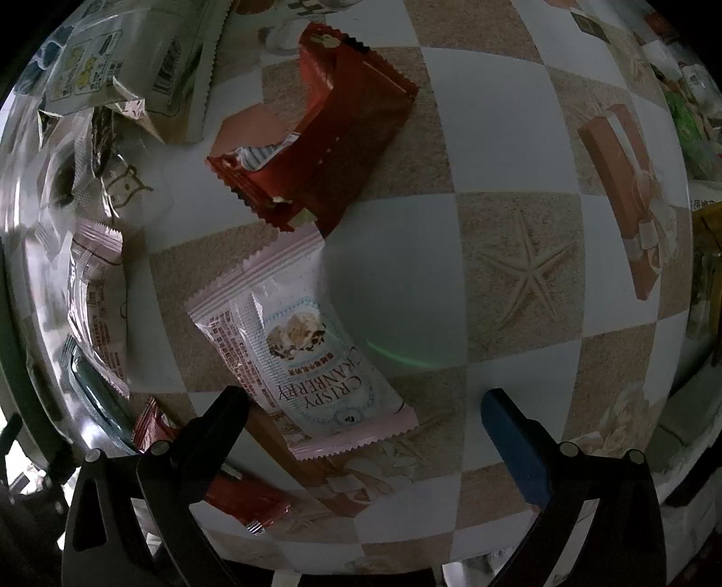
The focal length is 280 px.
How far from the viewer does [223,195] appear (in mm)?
94

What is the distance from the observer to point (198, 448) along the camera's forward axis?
0.221ft

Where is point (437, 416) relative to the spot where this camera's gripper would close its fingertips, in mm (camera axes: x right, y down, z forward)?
(35, 13, -13)

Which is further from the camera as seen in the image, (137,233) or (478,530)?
(478,530)

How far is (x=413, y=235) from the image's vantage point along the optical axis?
9.7 cm

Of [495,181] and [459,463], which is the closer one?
[495,181]

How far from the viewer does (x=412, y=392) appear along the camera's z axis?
11.3 centimetres

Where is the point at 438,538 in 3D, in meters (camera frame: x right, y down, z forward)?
(0.061, 0.173, 0.148)

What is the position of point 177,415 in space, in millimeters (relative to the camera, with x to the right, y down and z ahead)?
(-102, 61, 123)

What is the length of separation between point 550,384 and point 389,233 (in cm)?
10.8

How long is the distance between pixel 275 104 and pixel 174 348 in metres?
0.118

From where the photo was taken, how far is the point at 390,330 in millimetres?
106

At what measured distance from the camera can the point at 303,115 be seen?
0.086 metres

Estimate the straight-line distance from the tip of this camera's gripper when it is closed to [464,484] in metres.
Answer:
0.090

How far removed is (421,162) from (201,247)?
0.302ft

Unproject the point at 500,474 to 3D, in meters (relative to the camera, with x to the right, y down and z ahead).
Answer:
(0.085, 0.101, 0.128)

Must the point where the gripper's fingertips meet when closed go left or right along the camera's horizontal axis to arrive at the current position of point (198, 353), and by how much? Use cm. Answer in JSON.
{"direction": "left", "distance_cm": 7.5}

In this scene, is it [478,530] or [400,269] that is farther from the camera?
[478,530]

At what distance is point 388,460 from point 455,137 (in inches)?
5.85

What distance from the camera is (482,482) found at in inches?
5.10

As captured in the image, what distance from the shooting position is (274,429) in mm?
121

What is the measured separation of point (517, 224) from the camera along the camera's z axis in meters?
0.094

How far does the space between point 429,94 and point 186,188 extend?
0.348 feet

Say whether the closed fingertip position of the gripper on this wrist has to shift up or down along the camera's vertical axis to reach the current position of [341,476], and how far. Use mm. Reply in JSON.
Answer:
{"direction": "down", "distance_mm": 54}
